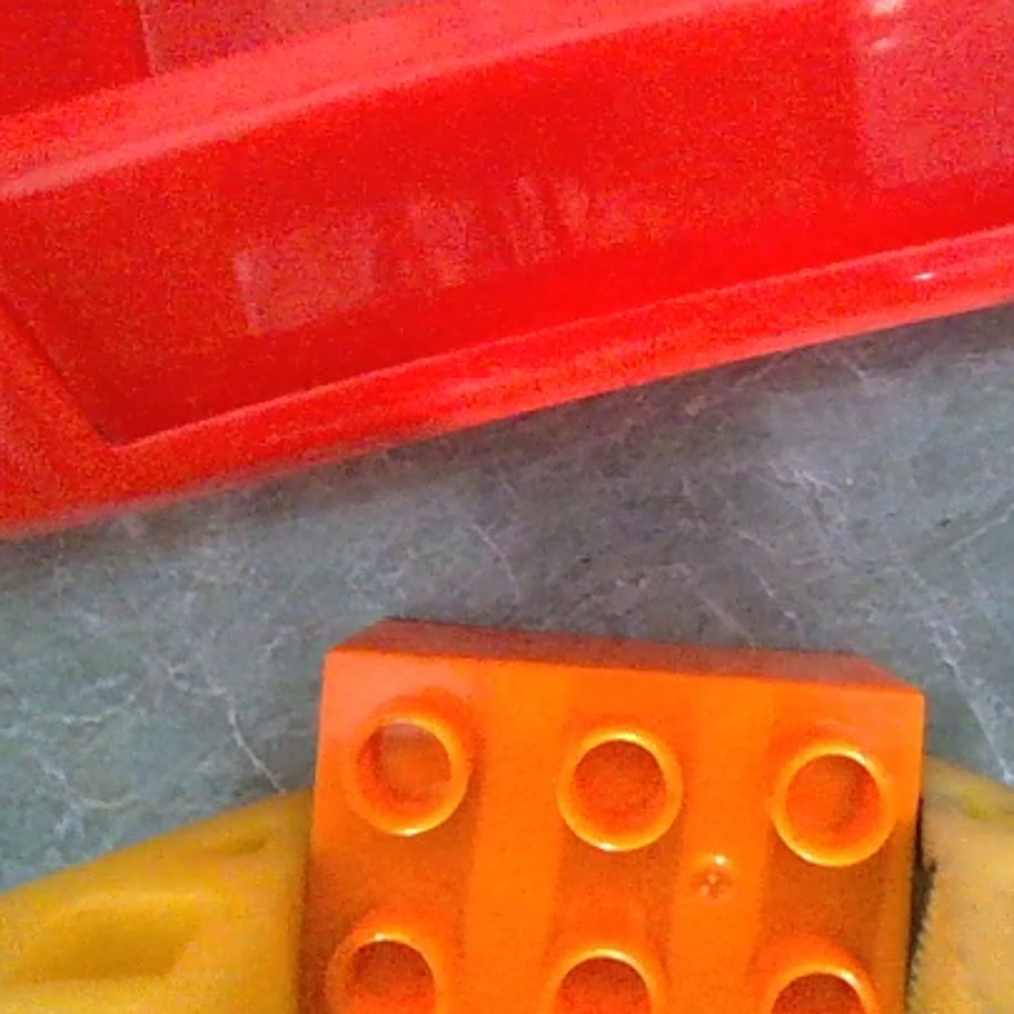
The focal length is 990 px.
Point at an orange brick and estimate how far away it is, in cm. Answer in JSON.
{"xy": [592, 847], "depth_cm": 7.6}
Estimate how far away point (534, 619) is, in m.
0.097
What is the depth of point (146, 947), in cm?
7.3
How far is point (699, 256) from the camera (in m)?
0.063
